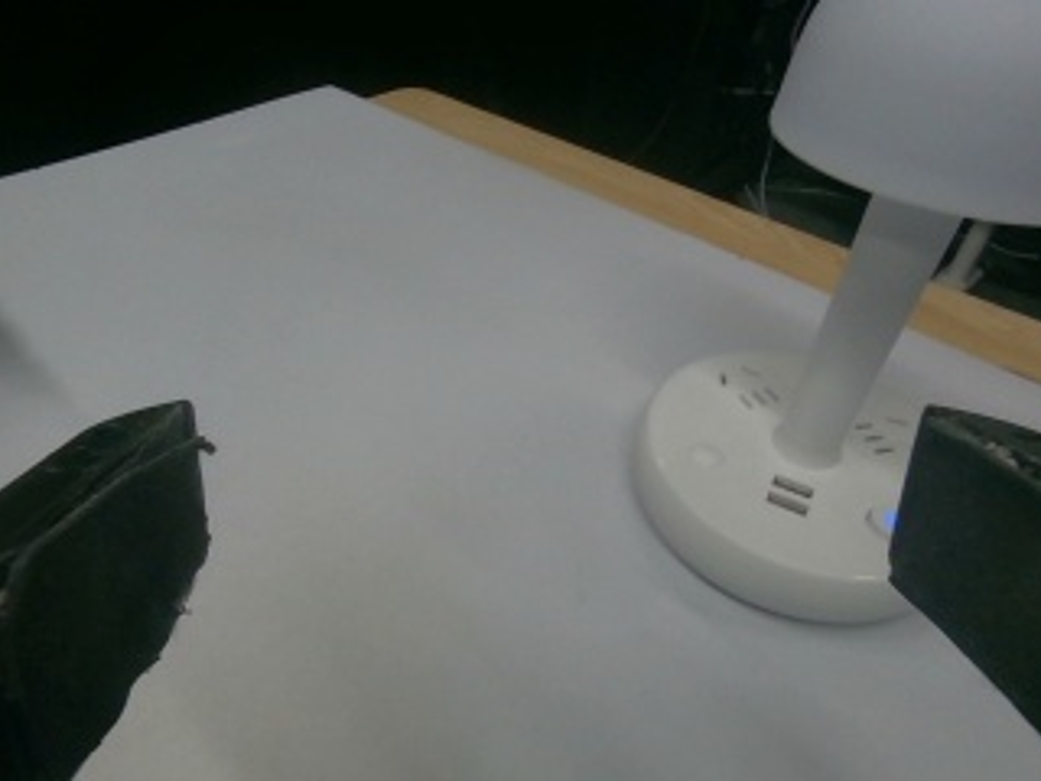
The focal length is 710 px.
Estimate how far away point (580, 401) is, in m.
0.32
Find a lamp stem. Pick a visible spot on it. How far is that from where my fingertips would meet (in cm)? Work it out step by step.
Where the fingertips would meet: at (529, 431), depth ≈ 11.2 cm
Lamp stem: at (902, 235), depth ≈ 19.4 cm
Forward = object depth - fingertip depth = 19.4 - 11.2 = 8.2 cm
Right of the fingertips ≈ 10.9 cm
Down from the fingertips ≈ -4.9 cm
Total distance = √(forward² + right² + down²) = √(8.2² + 10.9² + (-4.9)²) = 14.5 cm
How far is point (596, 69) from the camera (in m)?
1.42
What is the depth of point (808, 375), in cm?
23.6
